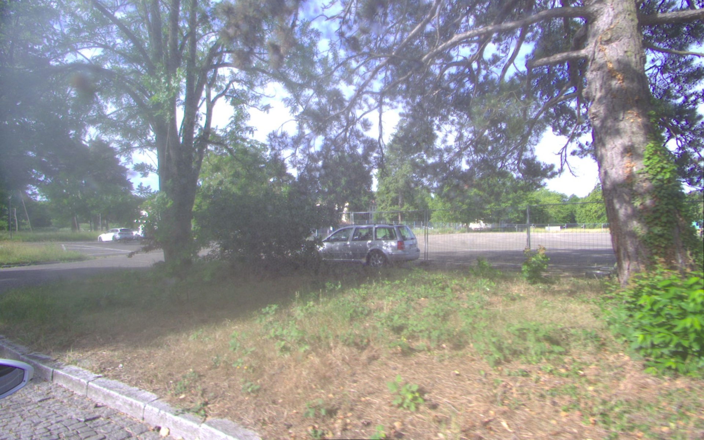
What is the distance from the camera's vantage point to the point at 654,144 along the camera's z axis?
15.3ft

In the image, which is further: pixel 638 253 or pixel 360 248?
pixel 360 248

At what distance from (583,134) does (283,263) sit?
991 centimetres

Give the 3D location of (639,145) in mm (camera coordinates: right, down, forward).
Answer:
(3748, -1018, 4707)

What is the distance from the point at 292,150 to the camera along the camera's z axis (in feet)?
27.4

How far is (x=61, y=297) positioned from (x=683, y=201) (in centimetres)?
958

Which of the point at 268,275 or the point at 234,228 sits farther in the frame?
the point at 268,275

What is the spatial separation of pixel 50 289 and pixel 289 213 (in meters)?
5.22

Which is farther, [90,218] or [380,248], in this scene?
[380,248]

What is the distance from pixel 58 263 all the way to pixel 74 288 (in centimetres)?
1033

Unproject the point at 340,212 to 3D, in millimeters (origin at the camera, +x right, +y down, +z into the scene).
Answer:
(-299, -349, 9342)

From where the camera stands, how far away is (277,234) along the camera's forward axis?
8.79 metres

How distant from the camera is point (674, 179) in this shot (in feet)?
14.8

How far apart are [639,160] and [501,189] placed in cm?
844

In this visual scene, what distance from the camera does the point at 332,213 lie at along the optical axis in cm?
951

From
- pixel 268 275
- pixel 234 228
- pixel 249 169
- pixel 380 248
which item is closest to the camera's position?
pixel 234 228

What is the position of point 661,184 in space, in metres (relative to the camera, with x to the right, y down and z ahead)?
(3.85, -0.50, 4.48)

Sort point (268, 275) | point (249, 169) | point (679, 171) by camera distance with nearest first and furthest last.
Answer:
1. point (679, 171)
2. point (268, 275)
3. point (249, 169)

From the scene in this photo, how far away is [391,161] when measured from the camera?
29.5 ft

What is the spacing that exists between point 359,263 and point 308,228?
2.72 metres

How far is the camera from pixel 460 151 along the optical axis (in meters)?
12.3

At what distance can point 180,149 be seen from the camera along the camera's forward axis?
7.56m

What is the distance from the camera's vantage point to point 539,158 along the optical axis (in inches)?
466
